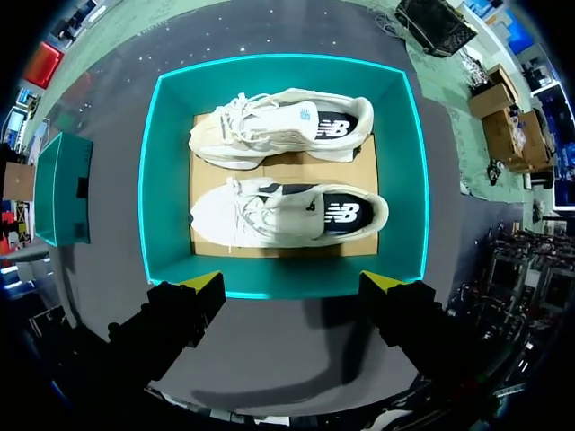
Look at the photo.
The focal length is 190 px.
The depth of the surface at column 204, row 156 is 270mm.
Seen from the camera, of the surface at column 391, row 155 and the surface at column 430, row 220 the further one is the surface at column 430, row 220.
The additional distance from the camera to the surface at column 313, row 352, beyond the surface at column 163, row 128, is 119mm.
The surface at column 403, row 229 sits 249mm from the camera.
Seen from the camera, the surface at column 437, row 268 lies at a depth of 347mm.
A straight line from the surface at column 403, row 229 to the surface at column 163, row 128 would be 389mm long.
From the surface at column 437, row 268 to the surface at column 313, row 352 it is 355mm.
